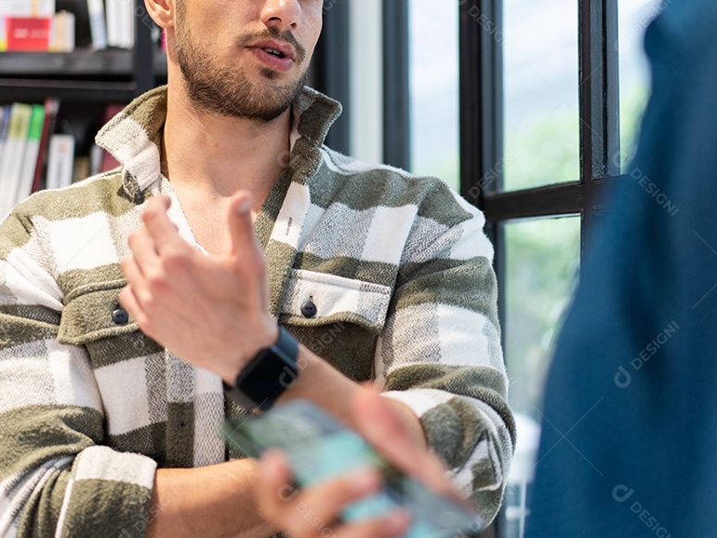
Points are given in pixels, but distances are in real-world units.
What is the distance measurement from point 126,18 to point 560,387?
6.08ft

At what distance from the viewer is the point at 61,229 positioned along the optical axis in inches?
53.6

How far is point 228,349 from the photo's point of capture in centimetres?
83

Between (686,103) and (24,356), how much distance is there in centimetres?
104

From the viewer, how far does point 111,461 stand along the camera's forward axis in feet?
3.75

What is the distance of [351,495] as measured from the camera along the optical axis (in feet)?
1.73

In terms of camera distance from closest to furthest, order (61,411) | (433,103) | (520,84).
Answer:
(61,411), (520,84), (433,103)

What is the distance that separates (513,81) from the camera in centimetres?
185

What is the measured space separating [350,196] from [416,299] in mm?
219

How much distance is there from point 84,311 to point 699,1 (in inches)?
40.6

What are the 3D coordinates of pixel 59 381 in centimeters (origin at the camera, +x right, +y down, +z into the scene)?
(-39, 15, 123)

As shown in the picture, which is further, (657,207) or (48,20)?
(48,20)

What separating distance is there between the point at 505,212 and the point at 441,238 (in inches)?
18.8

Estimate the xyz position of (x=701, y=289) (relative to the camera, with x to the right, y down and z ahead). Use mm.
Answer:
(148, 9, 394)

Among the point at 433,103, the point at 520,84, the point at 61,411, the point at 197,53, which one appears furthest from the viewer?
the point at 433,103

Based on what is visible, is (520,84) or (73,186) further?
(520,84)

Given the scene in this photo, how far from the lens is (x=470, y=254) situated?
135 centimetres

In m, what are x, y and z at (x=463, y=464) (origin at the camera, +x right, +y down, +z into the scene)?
(0.12, 0.22, 1.05)

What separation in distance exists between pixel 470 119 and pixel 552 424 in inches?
61.7

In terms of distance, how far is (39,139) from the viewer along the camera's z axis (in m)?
2.03

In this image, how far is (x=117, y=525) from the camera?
3.58 ft

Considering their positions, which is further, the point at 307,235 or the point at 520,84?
the point at 520,84

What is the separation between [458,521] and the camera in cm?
51
